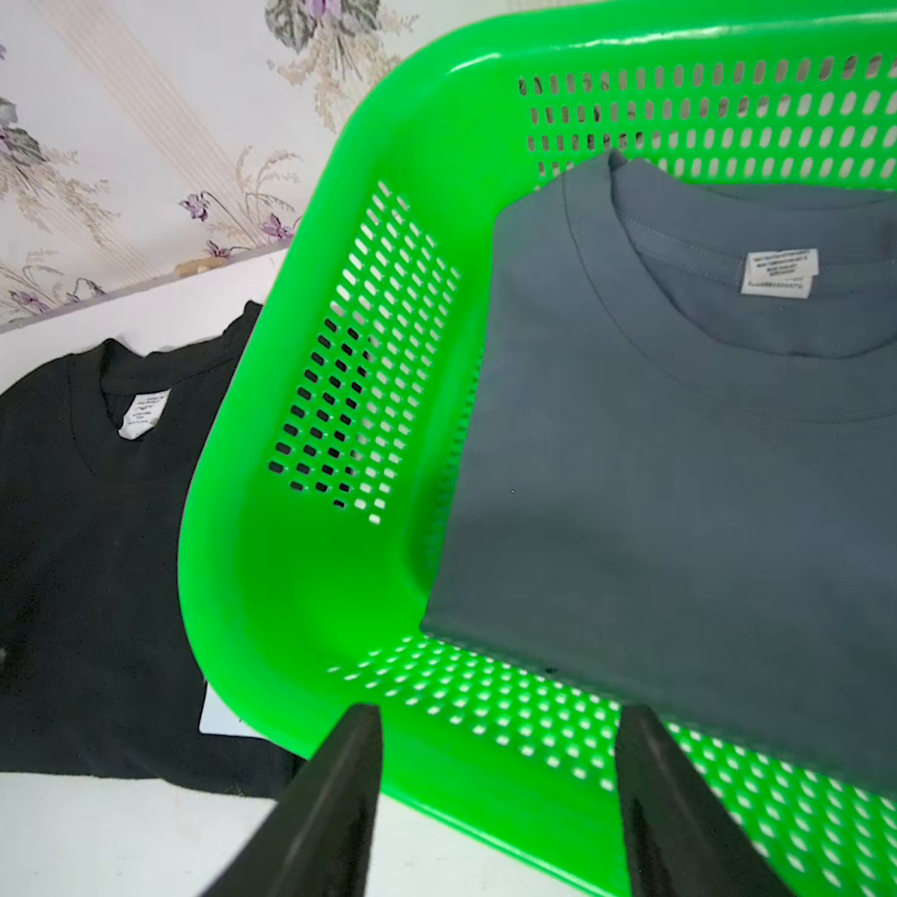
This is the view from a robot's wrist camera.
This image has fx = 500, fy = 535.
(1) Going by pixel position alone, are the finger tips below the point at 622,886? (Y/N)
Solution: N.
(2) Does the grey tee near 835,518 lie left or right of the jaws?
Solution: Right.
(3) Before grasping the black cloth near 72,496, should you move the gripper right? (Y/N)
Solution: N.
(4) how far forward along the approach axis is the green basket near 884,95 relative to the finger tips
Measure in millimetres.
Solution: 159 mm.
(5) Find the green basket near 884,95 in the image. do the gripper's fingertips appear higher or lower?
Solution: Lower.
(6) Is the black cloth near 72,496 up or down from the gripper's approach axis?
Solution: Down.
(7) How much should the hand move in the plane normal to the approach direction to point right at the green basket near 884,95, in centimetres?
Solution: 14.5 cm right and 11.3 cm up.
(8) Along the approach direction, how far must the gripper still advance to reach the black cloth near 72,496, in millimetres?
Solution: 197 mm.
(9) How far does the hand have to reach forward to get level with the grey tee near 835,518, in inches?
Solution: 3.6 in.
